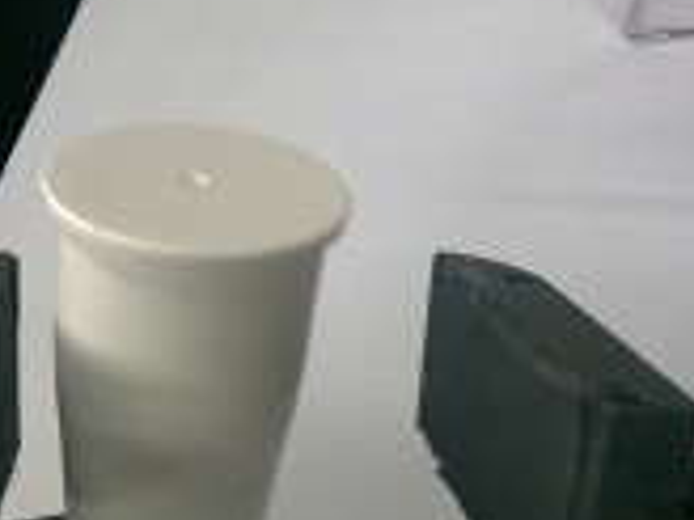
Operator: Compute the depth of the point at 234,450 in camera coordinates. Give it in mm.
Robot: About 102 mm
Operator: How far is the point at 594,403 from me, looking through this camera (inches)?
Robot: About 3.1 in
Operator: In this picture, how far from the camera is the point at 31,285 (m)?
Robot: About 0.382 m
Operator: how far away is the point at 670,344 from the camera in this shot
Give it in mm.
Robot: About 195 mm
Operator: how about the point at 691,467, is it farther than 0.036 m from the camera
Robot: Yes
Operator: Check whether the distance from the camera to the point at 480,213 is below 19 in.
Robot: Yes
